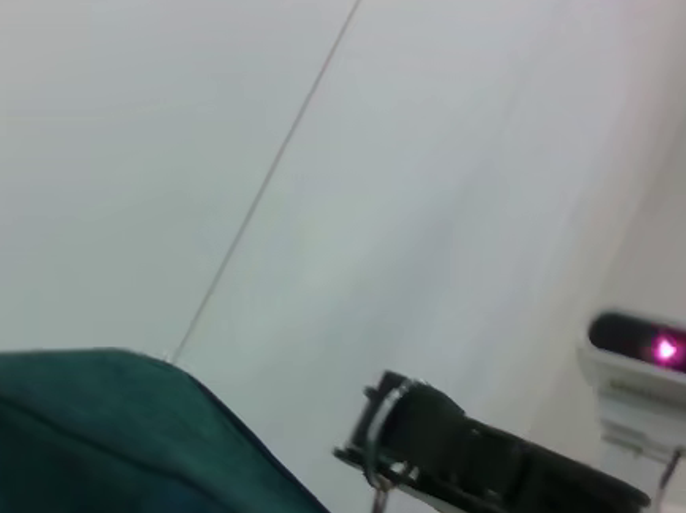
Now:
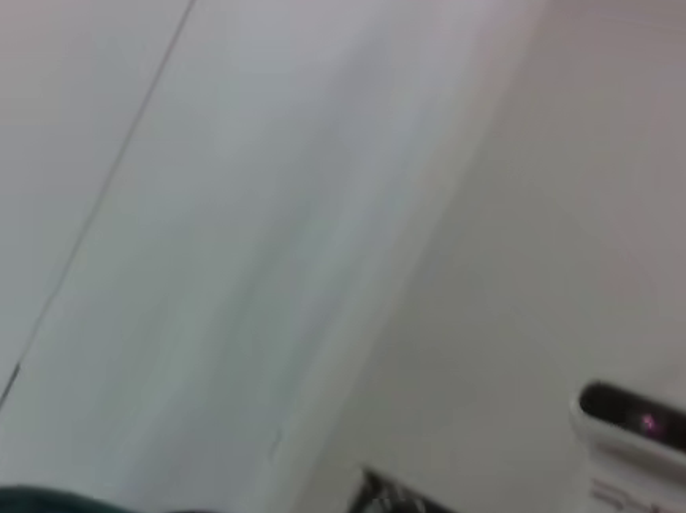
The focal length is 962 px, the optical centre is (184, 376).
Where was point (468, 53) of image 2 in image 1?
[559, 231]
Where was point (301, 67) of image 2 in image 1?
[386, 226]
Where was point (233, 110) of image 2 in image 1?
[320, 259]
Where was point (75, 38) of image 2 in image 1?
[171, 180]
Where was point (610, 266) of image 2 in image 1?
out of view
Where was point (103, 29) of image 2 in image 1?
[196, 174]
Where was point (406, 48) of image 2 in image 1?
[492, 220]
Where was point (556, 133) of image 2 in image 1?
[661, 313]
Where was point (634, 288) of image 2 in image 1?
out of view
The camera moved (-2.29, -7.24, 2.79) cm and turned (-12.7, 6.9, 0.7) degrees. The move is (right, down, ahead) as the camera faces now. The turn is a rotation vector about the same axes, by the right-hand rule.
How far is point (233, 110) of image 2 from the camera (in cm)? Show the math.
In image 1: (320, 259)
Lens distortion: small
With the camera's turn undone = (320, 259) rotated by (12.7, -6.9, -0.7) degrees = (204, 34)
Disparity in y = 34 − 110 = -76 px
Pixels from centre = 34 − 376 = -342 px
Depth = (focal length × move down − pixels from centre × move ahead) / disparity = (962 × (-7.24) − (-342) × 2.79) / (-76) = (-6964.88 − (-954.18)) / (-76) = -6010.7 / (-76) = 79.1 cm
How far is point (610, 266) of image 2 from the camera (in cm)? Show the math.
In image 1: out of view, so can't triangulate
Depth ≈ 154.4 cm
